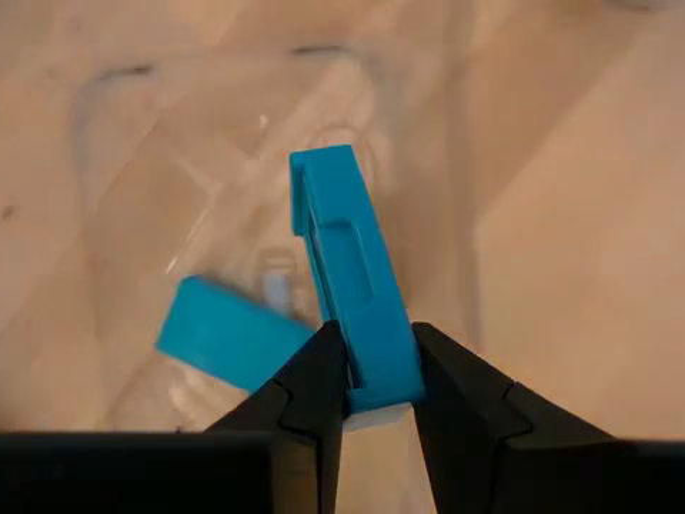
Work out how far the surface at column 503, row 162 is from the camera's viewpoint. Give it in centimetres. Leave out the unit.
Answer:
20.8
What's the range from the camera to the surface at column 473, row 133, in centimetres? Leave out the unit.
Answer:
20.8
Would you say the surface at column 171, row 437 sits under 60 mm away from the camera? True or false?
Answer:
true
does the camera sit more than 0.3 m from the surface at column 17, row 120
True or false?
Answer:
false
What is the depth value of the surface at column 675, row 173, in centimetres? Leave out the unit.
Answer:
20.7
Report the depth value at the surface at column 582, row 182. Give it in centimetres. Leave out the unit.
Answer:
20.8
